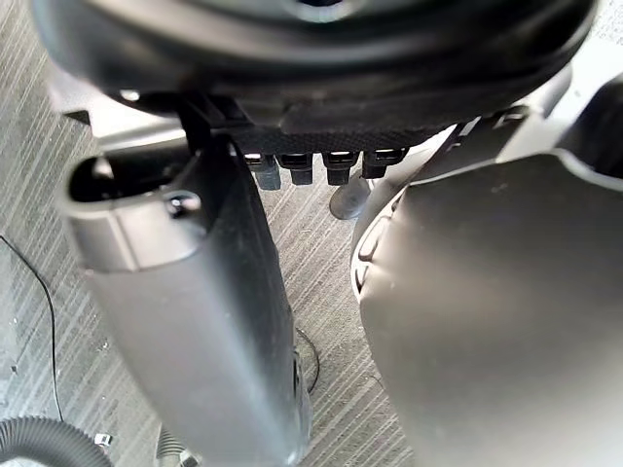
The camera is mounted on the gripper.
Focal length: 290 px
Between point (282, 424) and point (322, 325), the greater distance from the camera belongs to point (322, 325).
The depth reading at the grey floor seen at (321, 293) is 0.625 m.
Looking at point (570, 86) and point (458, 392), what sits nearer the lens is point (458, 392).
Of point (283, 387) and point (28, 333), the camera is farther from point (28, 333).
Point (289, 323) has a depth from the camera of 0.079 m.
